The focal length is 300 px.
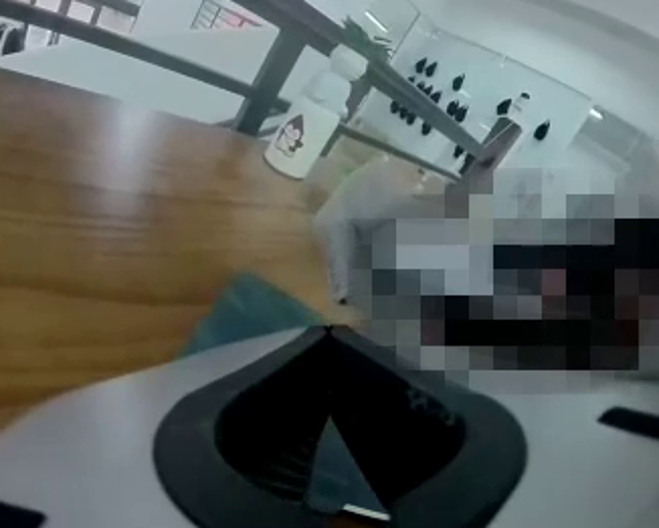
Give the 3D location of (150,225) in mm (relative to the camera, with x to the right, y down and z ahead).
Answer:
(-153, -27, 240)

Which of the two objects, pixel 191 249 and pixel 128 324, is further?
pixel 191 249

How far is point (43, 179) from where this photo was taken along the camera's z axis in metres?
0.192

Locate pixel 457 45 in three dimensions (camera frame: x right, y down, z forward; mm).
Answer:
(1867, -2961, 3354)

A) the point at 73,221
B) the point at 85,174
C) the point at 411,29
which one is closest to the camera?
the point at 73,221

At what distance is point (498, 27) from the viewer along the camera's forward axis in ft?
8.896

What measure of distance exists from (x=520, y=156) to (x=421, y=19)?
247.2 centimetres

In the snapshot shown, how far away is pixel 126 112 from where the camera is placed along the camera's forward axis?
1.086ft

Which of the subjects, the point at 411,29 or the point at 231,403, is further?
the point at 411,29

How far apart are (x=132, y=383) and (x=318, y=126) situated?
39.7 centimetres

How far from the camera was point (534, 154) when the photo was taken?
3.008 metres

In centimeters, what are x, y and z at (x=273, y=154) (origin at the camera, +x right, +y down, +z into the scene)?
(-8.9, -17.1, 45.6)

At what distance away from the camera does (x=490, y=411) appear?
0.066m

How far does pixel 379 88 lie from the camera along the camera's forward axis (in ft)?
2.550

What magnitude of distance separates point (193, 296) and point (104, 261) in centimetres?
6.8

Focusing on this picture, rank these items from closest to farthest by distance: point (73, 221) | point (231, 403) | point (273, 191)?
point (231, 403)
point (73, 221)
point (273, 191)

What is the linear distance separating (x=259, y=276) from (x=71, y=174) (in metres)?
0.194

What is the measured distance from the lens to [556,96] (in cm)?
273.6

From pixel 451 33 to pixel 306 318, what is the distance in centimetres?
488.2

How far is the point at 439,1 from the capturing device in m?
2.844

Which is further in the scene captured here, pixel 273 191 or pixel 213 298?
pixel 273 191

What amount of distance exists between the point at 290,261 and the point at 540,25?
401.4cm

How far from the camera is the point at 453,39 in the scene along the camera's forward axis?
3369 millimetres
